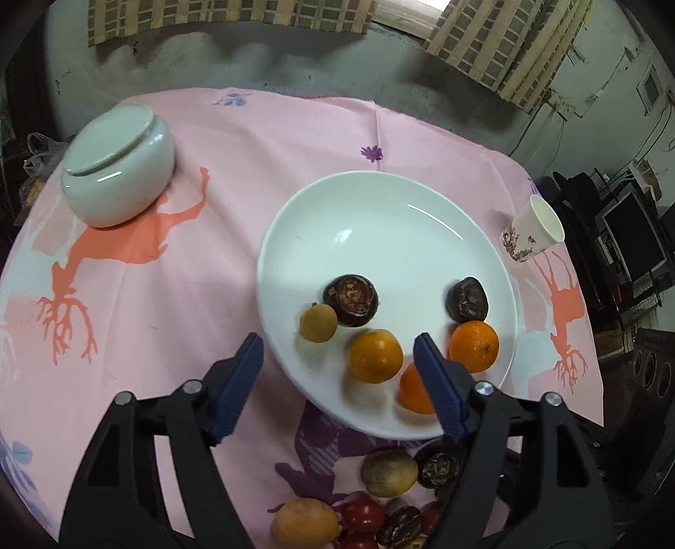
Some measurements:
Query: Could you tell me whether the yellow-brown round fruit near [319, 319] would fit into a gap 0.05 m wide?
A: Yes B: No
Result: A
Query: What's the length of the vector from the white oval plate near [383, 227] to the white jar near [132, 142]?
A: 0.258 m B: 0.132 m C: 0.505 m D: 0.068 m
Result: A
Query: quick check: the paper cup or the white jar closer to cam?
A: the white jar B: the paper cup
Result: A
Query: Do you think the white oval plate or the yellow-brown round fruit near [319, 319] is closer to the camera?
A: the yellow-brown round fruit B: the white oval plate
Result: A
